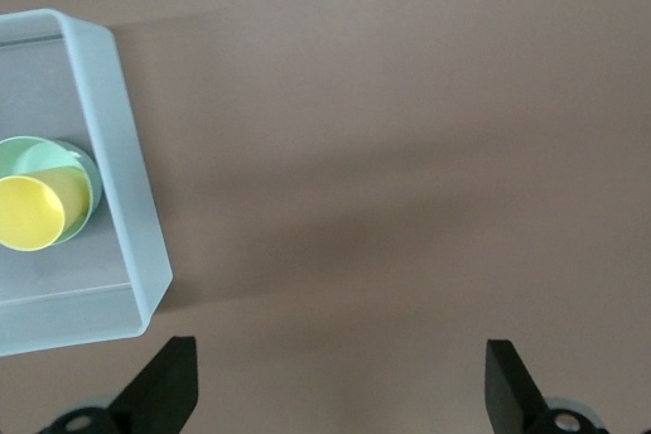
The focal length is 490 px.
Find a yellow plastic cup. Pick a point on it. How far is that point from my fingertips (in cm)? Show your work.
Where the fingertips would meet: at (344, 346), depth ≈ 16.4 cm
Yellow plastic cup: at (27, 210), depth ≈ 47.4 cm
Forward = object depth - fingertip depth = 47.4 - 16.4 = 31.0 cm
Right of the fingertips ≈ -33.0 cm
Down from the fingertips ≈ -1.5 cm
Total distance = √(forward² + right² + down²) = √(31.0² + (-33.0)² + (-1.5)²) = 45.3 cm
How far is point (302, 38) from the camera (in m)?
0.533
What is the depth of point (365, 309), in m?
0.607
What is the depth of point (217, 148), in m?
0.555
